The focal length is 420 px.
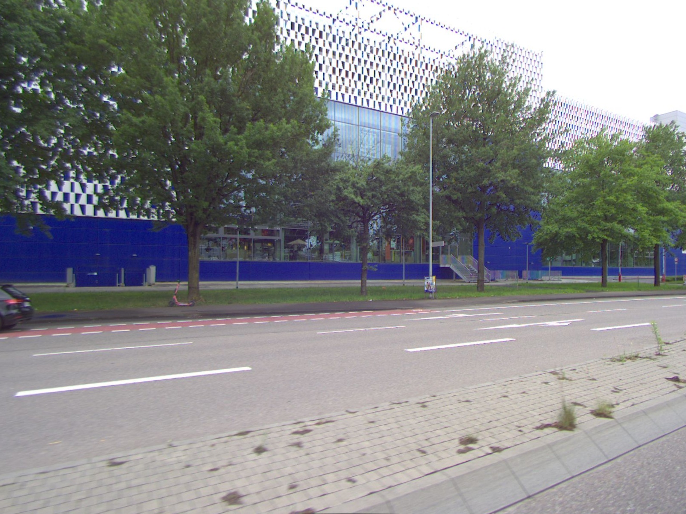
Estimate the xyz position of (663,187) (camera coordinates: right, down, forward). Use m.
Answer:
(29.78, -6.18, 38.72)

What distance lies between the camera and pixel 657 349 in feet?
21.6

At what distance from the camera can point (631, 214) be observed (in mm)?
35532

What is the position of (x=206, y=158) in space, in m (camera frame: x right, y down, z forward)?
(-5.54, -3.86, 17.28)

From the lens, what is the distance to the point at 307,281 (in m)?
35.5

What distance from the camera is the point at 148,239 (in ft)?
109

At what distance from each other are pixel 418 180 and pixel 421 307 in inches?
520

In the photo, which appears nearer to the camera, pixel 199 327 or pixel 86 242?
pixel 199 327

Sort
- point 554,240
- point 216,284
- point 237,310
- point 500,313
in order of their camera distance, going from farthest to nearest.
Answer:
point 554,240
point 216,284
point 237,310
point 500,313

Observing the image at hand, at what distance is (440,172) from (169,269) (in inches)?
874

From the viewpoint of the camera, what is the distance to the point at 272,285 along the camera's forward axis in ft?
96.8

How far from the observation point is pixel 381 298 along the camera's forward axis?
72.1 feet

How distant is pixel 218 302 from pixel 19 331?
28.8 feet

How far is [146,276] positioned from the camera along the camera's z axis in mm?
30997

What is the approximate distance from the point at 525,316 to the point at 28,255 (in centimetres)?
3213

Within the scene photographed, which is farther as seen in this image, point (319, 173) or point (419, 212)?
point (419, 212)

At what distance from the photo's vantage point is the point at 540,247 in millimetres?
44852

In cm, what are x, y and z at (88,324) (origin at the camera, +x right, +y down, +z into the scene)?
(-778, 200, 1302)

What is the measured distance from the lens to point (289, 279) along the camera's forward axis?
37403 millimetres

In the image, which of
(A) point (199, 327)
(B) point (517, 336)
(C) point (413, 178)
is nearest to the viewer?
(B) point (517, 336)

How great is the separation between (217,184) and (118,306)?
738 centimetres

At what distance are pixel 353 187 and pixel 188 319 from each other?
11.7 metres

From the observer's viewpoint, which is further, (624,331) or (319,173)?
(319,173)
